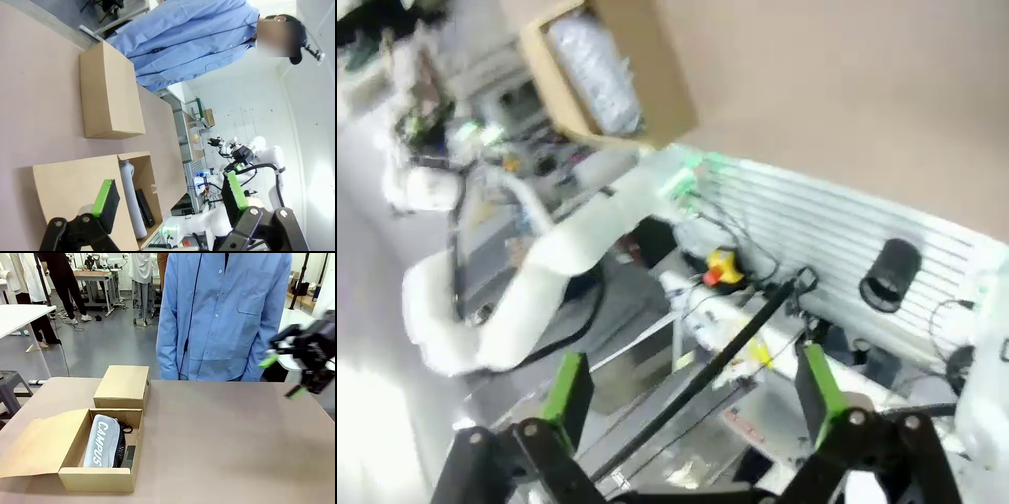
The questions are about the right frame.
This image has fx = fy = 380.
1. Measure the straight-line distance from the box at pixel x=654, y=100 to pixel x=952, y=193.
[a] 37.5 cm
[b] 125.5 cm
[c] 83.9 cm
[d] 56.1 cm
[a] 37.5 cm
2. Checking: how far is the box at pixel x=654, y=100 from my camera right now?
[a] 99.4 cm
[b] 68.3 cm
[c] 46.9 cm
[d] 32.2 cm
[c] 46.9 cm
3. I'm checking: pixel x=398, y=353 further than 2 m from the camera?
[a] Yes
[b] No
[a] Yes
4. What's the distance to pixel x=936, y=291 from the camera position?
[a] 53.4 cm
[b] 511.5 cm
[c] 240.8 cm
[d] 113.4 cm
[a] 53.4 cm
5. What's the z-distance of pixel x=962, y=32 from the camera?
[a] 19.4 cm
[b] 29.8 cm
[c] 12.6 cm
[a] 19.4 cm
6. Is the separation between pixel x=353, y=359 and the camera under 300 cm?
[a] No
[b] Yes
[b] Yes
